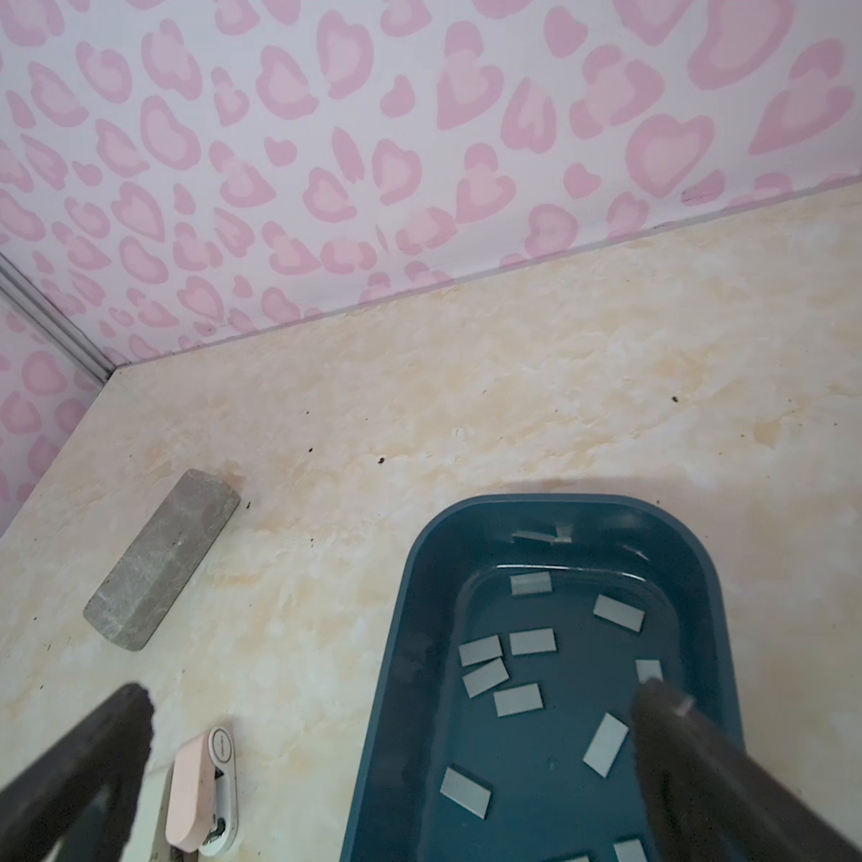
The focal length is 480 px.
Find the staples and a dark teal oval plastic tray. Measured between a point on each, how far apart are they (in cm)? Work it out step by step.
Staples: pixel (531, 640), depth ≈ 29.9 cm
Dark teal oval plastic tray: pixel (411, 597), depth ≈ 29.2 cm
Offset in the image plane ≈ 8.0 cm
Depth offset = 29.9 − 29.2 = 0.7 cm
Total distance = √(offset in the image plane² + depth offset²) = √(8.0² + 0.7²) = 8.0 cm
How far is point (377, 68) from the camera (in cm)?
46.2
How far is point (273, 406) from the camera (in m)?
0.579
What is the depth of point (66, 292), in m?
0.773
